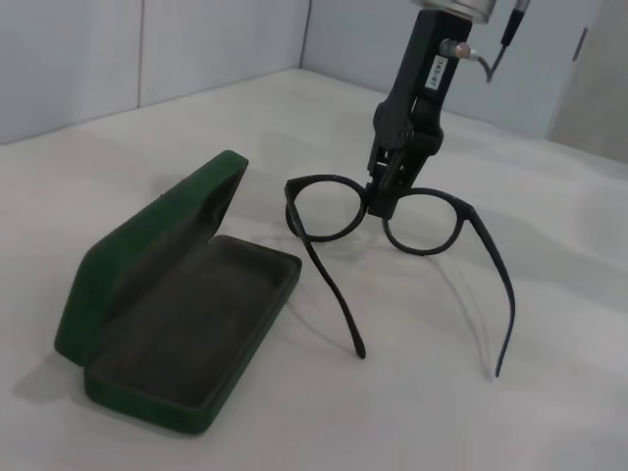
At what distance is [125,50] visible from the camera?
1.948ft

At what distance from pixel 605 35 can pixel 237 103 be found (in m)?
0.48

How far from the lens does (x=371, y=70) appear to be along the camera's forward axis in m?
0.91

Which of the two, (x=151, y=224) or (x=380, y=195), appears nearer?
(x=151, y=224)

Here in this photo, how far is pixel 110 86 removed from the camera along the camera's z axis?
593 mm

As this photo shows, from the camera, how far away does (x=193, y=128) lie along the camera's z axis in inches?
24.86

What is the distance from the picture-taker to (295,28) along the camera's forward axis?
0.91 meters

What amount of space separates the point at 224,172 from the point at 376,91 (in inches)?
23.89

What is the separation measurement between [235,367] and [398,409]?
8.9 cm

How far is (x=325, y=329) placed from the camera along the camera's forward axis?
14.46 inches

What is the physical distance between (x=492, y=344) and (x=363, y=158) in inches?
12.11

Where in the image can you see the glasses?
(331, 288)

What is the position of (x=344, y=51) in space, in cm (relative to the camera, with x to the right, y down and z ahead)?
(5.7, -28.6, 91.8)

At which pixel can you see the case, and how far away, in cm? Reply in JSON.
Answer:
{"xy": [178, 314], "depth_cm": 33.4}

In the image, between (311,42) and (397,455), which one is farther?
(311,42)

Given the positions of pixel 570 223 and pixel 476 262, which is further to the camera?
pixel 570 223

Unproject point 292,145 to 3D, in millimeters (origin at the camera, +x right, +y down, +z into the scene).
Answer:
(-16, -100, 642)

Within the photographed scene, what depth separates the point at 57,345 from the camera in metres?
0.27

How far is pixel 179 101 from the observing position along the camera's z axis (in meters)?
0.69
